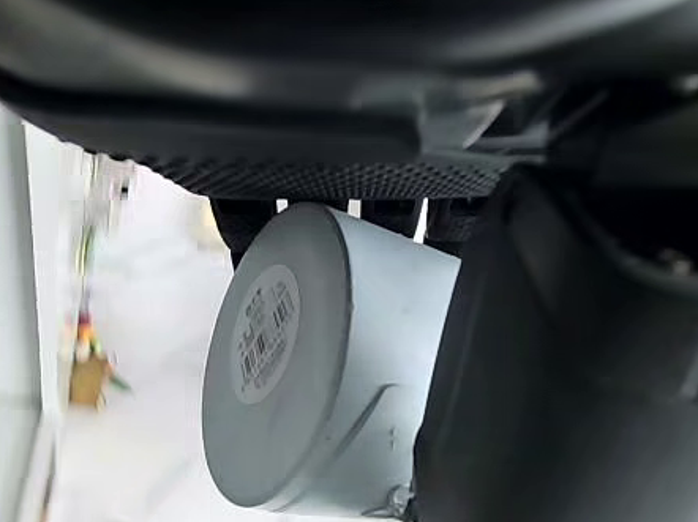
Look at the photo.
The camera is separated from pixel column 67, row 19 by 4.8 centimetres.
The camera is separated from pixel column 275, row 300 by 10.9 centimetres.
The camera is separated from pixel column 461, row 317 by 6.5 centimetres.
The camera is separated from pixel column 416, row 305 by 9.5 centimetres.
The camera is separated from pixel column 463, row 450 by 6.2 centimetres.
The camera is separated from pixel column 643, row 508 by 5.0 centimetres.
